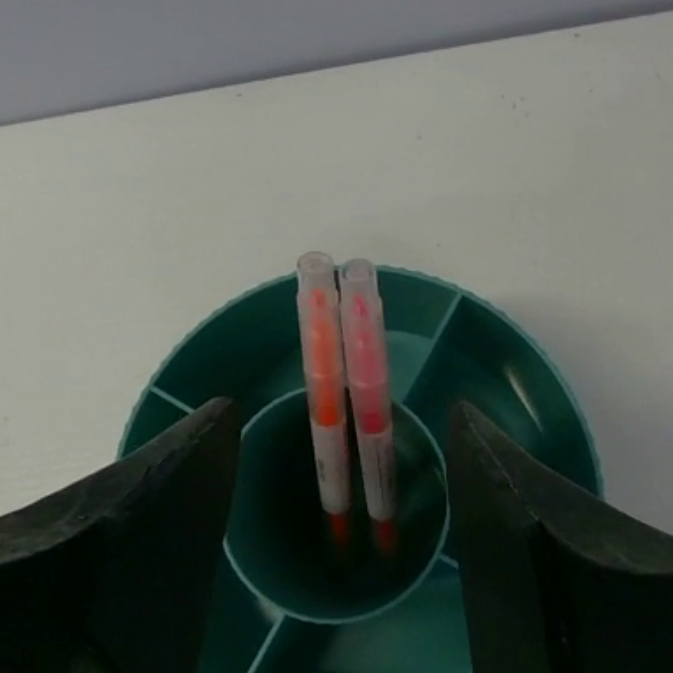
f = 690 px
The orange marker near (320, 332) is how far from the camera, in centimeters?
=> 15.4
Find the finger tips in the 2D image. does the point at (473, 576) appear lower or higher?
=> lower
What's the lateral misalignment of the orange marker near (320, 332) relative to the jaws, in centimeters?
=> 0.4 to the left
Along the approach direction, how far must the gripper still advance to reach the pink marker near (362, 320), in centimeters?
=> 1.9
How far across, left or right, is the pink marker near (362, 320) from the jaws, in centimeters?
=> 0.5 to the right
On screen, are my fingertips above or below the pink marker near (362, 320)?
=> below
